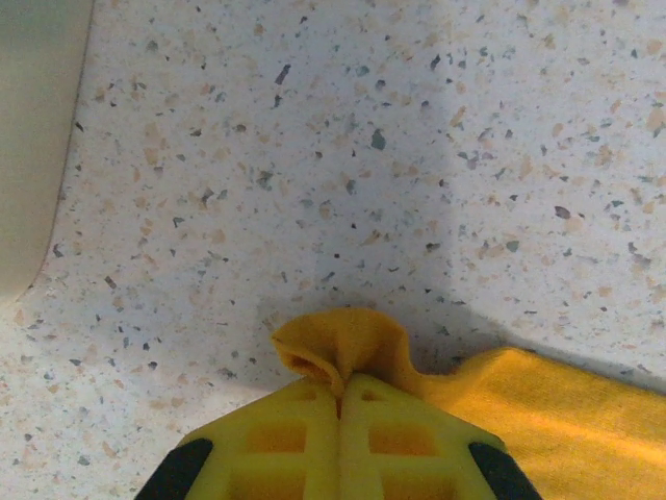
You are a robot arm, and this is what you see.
The camera is separated from the surface at column 42, row 189 by 9.2 centimeters.
The straight-line distance between the surface at column 84, row 314 and the surface at column 599, row 319 is 12.4 centimeters.
In camera coordinates, the surface at column 97, row 305 has a depth of 10.0 centimeters.
From the viewpoint of this photo, the surface at column 113, row 41 is 9.3 centimeters away.
The camera depth at the surface at column 599, row 319 is 9.2 centimeters.
The segment joining the surface at column 160, row 245 and the surface at column 50, row 203 has a length of 2.8 centimeters.
From where the picture was taken, the surface at column 160, row 245 is about 9.7 centimeters away.
